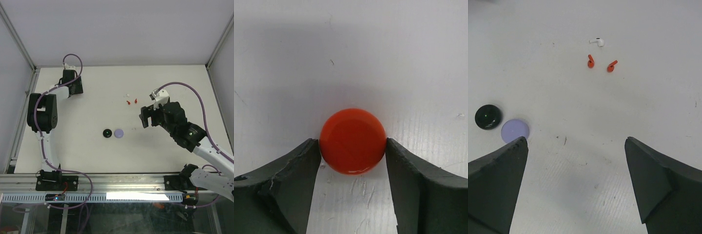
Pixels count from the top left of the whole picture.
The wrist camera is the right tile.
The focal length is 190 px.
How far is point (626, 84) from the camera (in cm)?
38.4
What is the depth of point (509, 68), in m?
0.40
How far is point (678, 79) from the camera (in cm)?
38.6
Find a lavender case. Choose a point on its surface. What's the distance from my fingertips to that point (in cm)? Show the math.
Where the fingertips would meet: pixel (576, 141), depth ≈ 14.9 cm
Lavender case: pixel (515, 130), depth ≈ 34.3 cm
Ahead = object depth - fingertip depth = 34.3 - 14.9 = 19.4 cm
Right of the fingertips ≈ -11.3 cm
Down from the fingertips ≈ 0.5 cm
Straight-line distance = sqrt(ahead^2 + right^2 + down^2) = sqrt(19.4^2 + (-11.3)^2 + 0.5^2) = 22.5 cm
